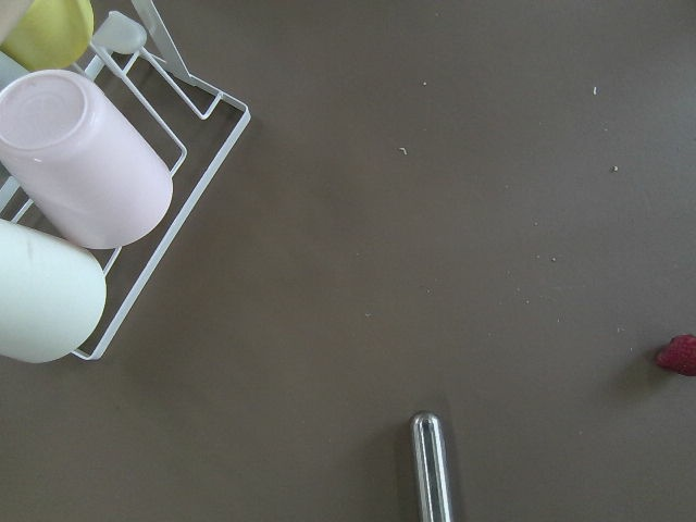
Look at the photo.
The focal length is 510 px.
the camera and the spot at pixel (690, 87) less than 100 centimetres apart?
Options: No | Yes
Yes
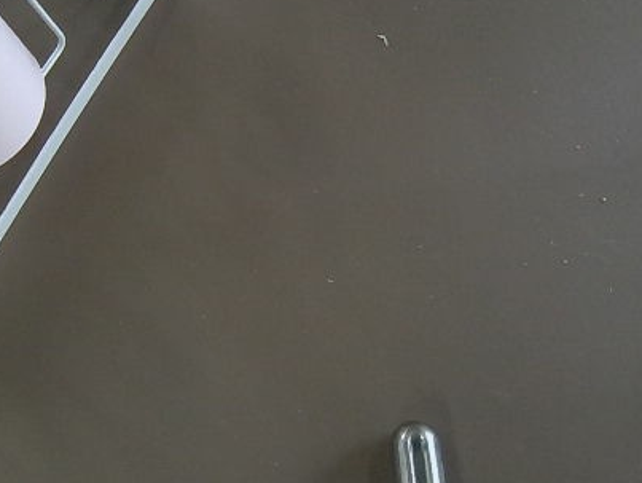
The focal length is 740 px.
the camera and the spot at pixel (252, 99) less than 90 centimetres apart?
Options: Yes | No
Yes
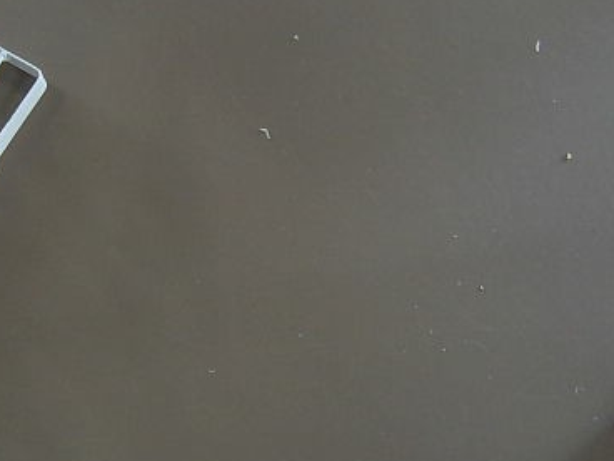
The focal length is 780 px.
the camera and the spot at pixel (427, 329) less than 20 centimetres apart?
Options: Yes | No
No
